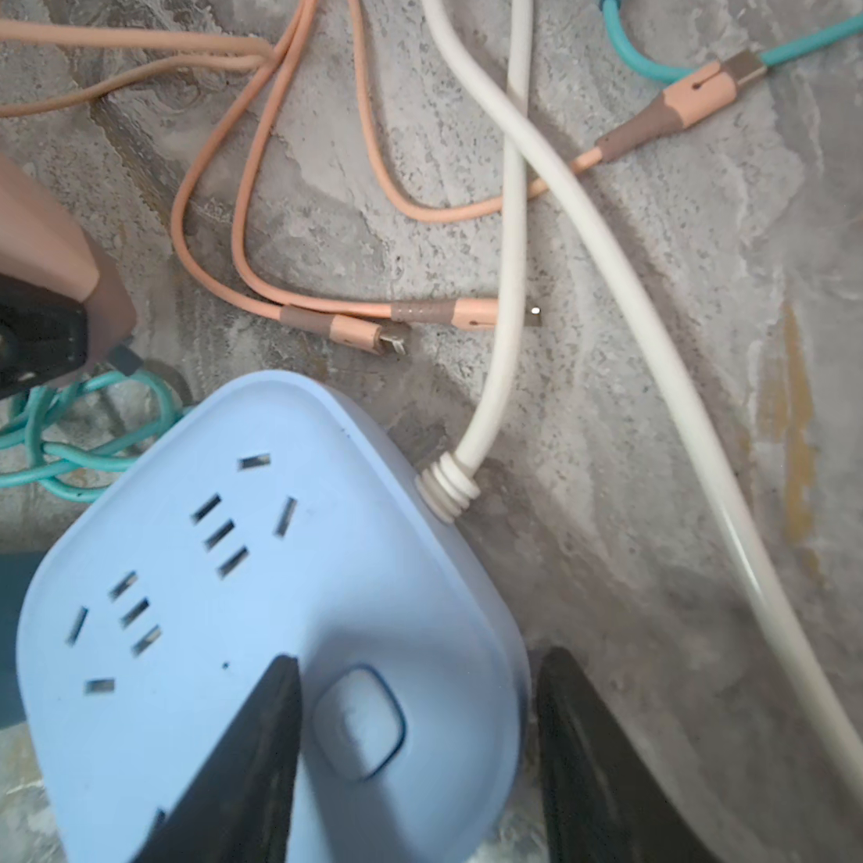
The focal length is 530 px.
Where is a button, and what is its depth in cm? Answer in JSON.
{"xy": [358, 717], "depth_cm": 9.3}
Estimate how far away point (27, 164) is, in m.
0.207
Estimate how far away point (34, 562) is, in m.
0.149
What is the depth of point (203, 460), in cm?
11.6
